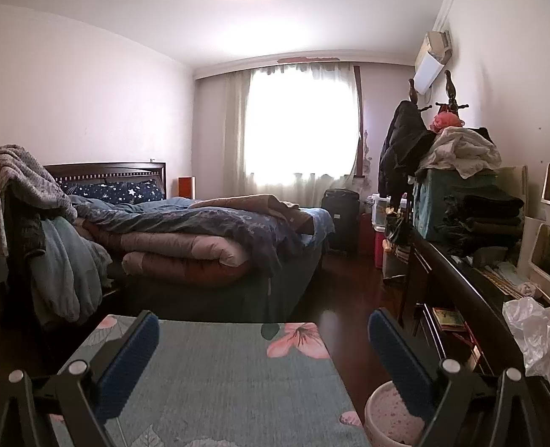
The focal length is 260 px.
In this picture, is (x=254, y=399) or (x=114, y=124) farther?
(x=114, y=124)

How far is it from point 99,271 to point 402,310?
1641 mm

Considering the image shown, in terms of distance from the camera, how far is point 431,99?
2326 millimetres

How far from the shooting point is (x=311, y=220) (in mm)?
1272

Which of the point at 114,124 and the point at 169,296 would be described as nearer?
the point at 169,296

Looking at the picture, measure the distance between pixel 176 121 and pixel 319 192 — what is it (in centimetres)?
220.2

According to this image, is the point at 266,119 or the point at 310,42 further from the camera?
the point at 266,119

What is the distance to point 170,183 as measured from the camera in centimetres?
332.8

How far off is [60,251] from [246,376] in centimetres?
74.1

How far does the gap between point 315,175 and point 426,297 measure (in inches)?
97.75

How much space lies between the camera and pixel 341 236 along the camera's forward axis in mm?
2954

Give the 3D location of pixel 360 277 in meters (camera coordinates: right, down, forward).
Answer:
(0.814, 0.504, 2.324)

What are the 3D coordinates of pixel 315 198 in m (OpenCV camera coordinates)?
(0.519, -0.320, 3.317)

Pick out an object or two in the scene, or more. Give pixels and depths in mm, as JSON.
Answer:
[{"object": "dark sideboard", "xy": [476, 295], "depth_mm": 502}]

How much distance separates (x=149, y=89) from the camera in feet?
8.80

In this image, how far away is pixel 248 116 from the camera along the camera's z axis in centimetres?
341.5

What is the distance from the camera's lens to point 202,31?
2.30 metres

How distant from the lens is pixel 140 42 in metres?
2.27
